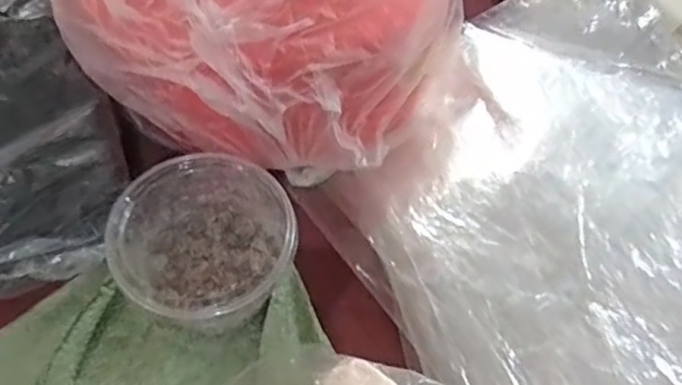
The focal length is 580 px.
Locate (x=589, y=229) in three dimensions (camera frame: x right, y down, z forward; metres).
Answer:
(0.181, 0.027, 0.423)

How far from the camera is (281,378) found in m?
0.388

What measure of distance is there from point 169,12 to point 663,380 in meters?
0.389

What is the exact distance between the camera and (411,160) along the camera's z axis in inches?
18.68

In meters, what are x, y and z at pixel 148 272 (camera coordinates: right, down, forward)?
(-0.134, 0.055, 0.405)

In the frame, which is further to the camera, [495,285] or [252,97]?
[495,285]

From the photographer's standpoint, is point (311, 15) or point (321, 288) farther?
point (321, 288)

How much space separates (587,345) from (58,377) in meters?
0.349

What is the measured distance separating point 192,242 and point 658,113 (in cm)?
39.5

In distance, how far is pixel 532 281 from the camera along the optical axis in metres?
0.404

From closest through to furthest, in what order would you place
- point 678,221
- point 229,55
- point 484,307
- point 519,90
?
point 229,55, point 484,307, point 678,221, point 519,90

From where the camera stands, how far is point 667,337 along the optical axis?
39.2 cm

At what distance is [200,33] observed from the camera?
1.093 feet

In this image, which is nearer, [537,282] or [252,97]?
[252,97]

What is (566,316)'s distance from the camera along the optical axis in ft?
1.284

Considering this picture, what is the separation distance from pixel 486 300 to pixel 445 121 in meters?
0.167

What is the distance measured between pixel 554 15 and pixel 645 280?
0.844 feet

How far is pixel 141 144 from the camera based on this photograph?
473 millimetres

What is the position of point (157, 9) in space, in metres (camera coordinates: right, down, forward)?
(-0.109, -0.108, 0.344)

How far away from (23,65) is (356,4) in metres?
0.237

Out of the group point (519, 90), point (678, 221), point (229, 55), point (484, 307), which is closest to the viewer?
point (229, 55)

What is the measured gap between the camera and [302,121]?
404 millimetres

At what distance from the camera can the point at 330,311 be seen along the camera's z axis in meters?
0.414
